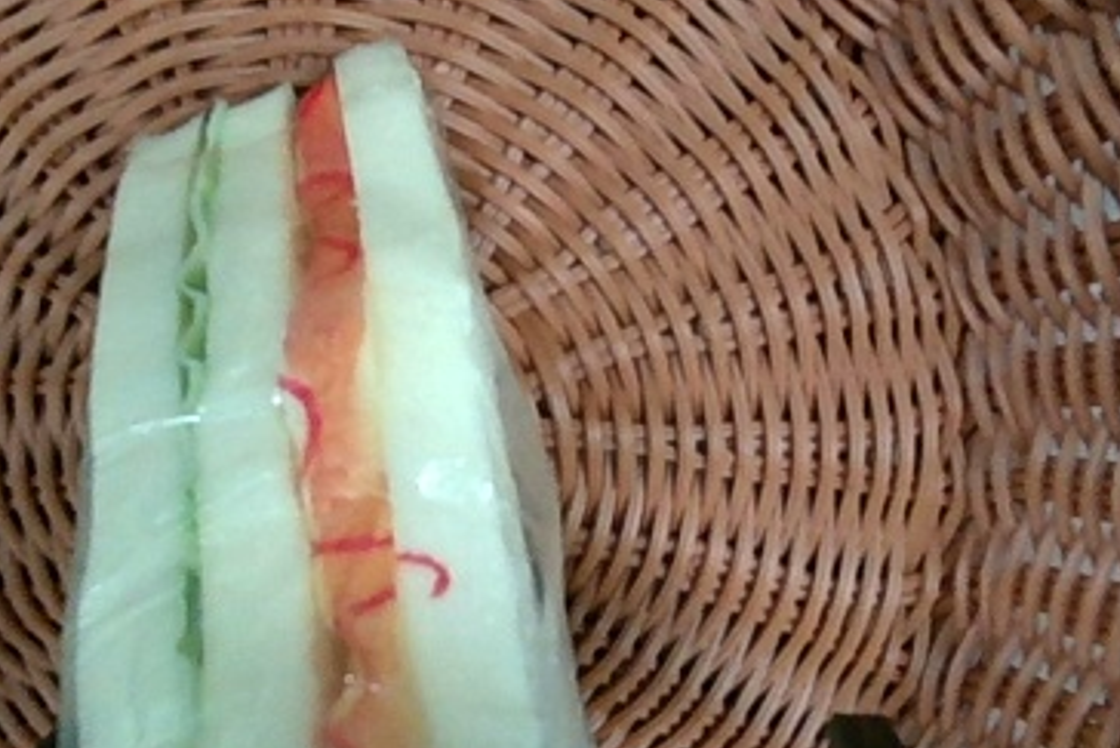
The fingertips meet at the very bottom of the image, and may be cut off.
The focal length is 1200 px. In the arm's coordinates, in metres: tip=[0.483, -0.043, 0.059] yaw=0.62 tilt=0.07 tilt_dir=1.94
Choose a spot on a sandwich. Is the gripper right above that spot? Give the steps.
Sandwich: pixel (324, 620)
Where the gripper would land: (489, 743)
Error right in the image: about -0.015 m
Error up in the image: about 0.029 m
Image right, in the arm's axes = (cos(yaw), sin(yaw)) = (cos(0.62), sin(0.62)) = (0.814, 0.581)
Image up, in the arm's axes = (-sin(yaw), cos(yaw)) = (-0.581, 0.814)
Move = error right * image right + error up * image up = -0.015 * (0.814, 0.581) + 0.029 * (-0.581, 0.814) = (-0.029, 0.015) m
Target = tip + move = (0.483, -0.043) + (-0.029, 0.015) = (0.454, -0.028) m
Length of the move = sqrt((-0.029)^2 + 0.015^2) = 0.033 m
Lined up (within 0.02 m)? 0.033 >= 0.02, so no
